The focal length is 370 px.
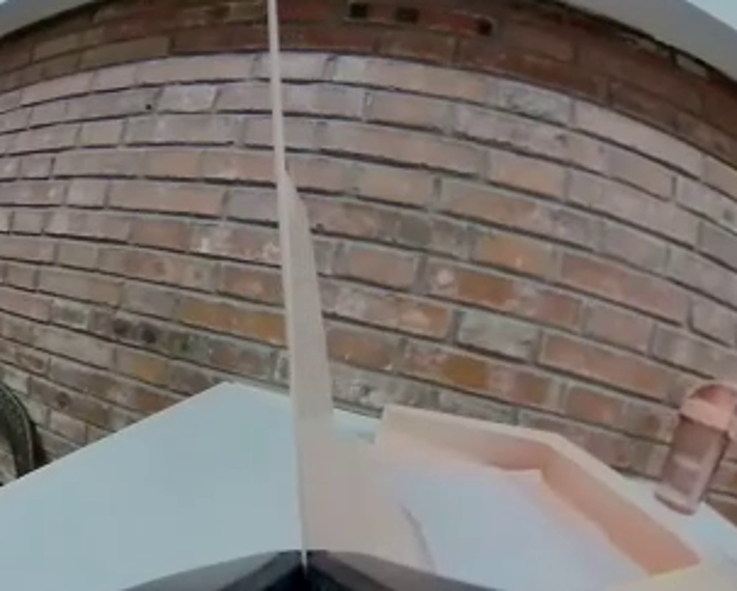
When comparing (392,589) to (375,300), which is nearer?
(392,589)

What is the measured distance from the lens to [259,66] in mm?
545

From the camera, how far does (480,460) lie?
410 mm

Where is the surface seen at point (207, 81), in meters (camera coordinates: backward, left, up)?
(-0.549, 0.251, 0.372)

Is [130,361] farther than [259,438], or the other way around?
[130,361]

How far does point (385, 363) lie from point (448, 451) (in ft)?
0.520

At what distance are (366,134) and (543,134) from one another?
25.7 centimetres

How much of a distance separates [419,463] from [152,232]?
544mm

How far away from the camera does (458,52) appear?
52.8 cm

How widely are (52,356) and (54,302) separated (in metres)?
0.112

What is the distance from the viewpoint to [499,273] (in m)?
0.518

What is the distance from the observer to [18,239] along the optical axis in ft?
1.861

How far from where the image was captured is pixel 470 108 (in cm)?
52.6

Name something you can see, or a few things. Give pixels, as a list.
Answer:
- cover (300, 305)

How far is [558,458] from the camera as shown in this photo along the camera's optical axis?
14.74 inches

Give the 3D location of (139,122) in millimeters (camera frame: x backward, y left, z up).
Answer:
(-555, 387, 326)

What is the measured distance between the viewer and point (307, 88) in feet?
1.770
